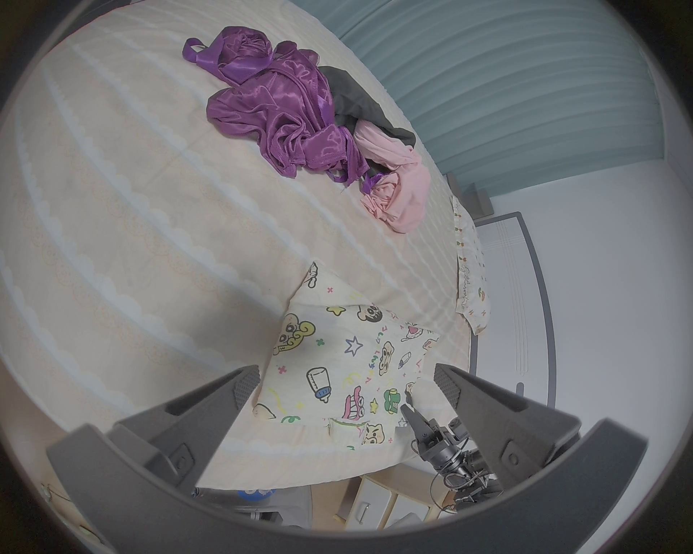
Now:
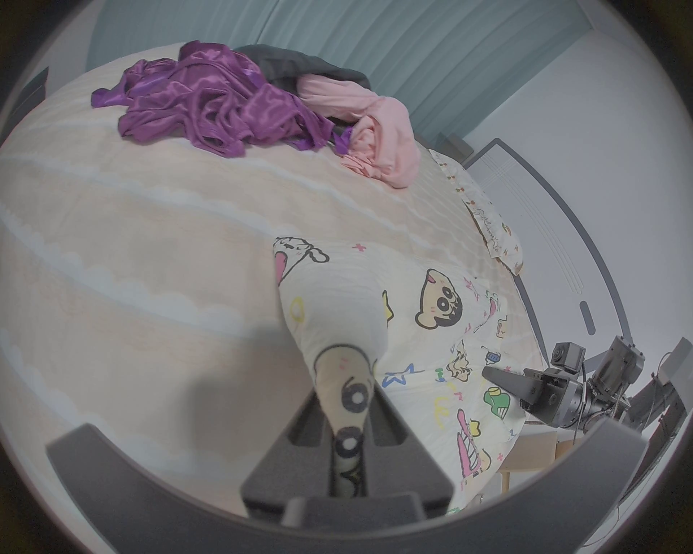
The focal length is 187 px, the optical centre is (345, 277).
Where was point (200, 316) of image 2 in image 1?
[241, 284]
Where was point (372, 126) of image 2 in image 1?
[395, 183]
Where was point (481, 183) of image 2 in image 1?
[484, 243]
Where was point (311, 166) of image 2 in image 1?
[336, 200]
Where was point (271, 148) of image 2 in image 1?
[315, 174]
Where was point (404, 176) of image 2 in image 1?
[403, 227]
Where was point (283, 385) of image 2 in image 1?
[268, 334]
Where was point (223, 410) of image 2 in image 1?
[236, 335]
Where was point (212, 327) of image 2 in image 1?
[245, 292]
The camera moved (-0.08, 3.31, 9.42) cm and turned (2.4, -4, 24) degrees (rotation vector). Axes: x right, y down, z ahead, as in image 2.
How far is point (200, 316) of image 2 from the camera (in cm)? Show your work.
Same point in image 1: (241, 284)
Lens distortion: too large to triangulate
Depth by eye ≈ 8.6 cm
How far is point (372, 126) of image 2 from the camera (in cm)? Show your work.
Same point in image 1: (395, 183)
Lens distortion: too large to triangulate
Depth by eye ≈ 22.4 cm
